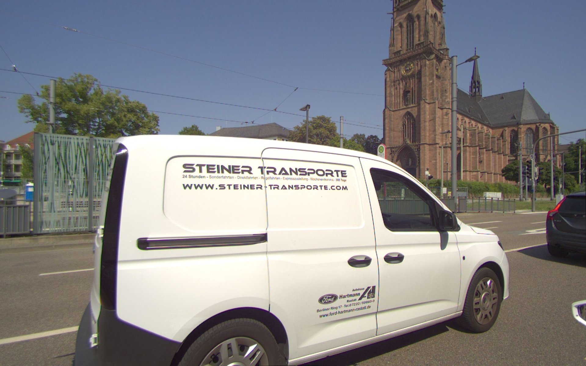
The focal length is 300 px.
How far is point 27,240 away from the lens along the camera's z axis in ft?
25.6

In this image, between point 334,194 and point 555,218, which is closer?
point 334,194

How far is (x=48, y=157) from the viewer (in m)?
8.17

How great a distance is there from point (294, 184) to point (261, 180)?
0.81 ft

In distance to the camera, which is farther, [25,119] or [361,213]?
[25,119]

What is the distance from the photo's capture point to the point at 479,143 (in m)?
74.0

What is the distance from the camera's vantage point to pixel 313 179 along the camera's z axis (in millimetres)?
2252

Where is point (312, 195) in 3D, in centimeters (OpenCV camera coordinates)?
(13, 7, 219)

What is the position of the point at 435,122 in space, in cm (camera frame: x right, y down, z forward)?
(3142, -1351, 6730)

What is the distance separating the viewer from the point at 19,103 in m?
46.7

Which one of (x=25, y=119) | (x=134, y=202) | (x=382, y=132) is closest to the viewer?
(x=134, y=202)

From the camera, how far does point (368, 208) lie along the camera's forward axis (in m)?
2.43

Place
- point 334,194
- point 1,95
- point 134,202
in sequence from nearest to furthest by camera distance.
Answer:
1. point 134,202
2. point 334,194
3. point 1,95

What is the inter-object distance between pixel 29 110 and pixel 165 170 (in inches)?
2481

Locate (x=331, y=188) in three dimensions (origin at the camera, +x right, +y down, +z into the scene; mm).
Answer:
(276, 25, 2293)

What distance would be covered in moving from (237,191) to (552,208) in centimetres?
738

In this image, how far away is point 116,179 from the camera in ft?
5.27

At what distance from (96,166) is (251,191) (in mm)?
871

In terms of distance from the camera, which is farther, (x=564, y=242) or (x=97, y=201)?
(x=564, y=242)

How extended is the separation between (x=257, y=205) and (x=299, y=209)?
0.35 meters

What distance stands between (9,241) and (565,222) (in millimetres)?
12913

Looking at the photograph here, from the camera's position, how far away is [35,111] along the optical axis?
4879 centimetres

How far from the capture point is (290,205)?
212 cm
